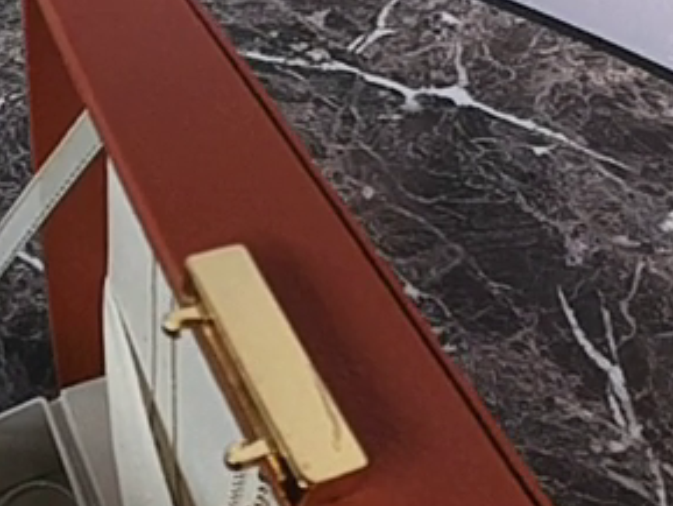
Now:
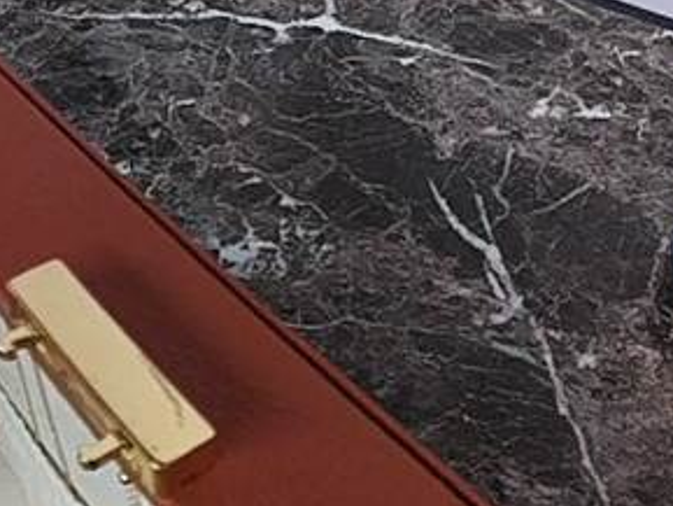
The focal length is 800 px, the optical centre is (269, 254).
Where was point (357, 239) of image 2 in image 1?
[481, 343]
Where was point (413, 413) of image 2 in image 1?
out of view
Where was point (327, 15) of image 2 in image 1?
[459, 86]
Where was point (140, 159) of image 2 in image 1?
hidden
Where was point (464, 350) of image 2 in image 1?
[580, 477]
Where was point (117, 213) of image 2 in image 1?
moved
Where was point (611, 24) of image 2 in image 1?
out of view
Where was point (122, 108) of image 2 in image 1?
hidden
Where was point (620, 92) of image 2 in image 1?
out of view
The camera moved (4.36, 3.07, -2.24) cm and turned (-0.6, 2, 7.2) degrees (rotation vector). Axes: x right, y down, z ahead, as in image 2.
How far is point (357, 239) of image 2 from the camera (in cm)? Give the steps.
Match in image 1: (481, 343)
Lens distortion: too large to triangulate
Depth ≈ 36.2 cm
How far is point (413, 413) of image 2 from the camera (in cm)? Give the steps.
Match in image 1: out of view, so can't triangulate
Depth ≈ 31.2 cm
